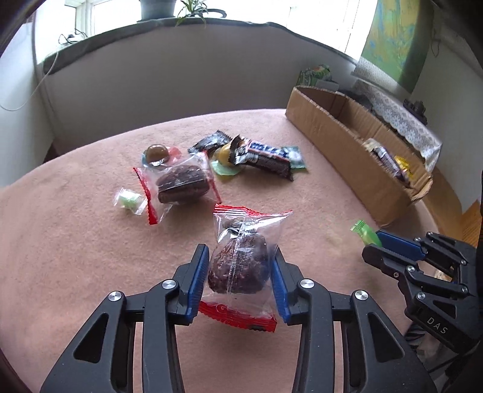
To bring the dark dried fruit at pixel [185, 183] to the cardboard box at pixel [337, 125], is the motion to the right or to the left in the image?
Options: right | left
right
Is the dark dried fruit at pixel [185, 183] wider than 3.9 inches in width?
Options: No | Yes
No
